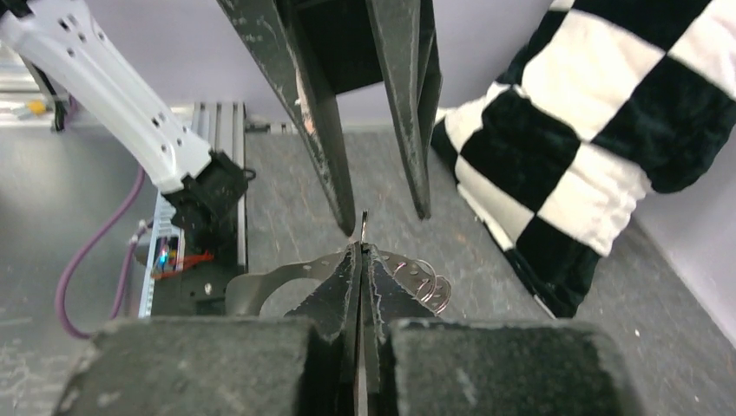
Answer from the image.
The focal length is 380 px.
At what distance from the camera does point [424, 162] appear?
(A) 246 millimeters (B) 139 millimeters
B
Between point [424, 162] and point [137, 298], what's the distance?
(A) 473 millimeters (B) 1341 millimeters (C) 796 millimeters
A
Point [151, 135] and point [305, 119]: which is further from the camera?
(A) point [151, 135] (B) point [305, 119]
A
How far away from the viewer does point [704, 247] sit?
(A) 343 millimeters (B) 616 millimeters (C) 1108 millimeters
B
Straight-line distance, point [75, 282] to point [305, 119]?
(A) 498 millimeters (B) 989 millimeters (C) 251 millimeters (D) 1965 millimeters
A
Measured from the camera, is point [75, 282] farther than point [653, 191]?
(A) No (B) Yes
A
What is the depth value of point [137, 298]?
(A) 898 millimeters (B) 471 millimeters (C) 247 millimeters
B
Distance of point [653, 191] relative to point [151, 135]?
(A) 1359 millimeters (B) 317 millimeters (C) 657 millimeters
C
